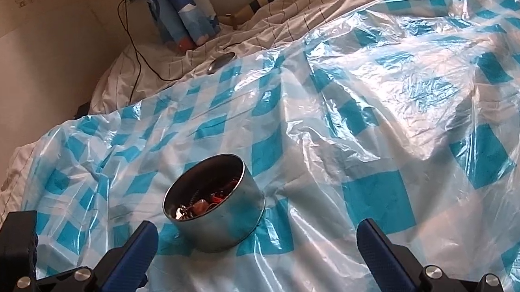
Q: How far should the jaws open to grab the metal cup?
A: 8.7 centimeters
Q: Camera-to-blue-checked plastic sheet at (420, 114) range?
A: 20.5 centimeters
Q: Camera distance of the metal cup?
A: 21.2 centimeters
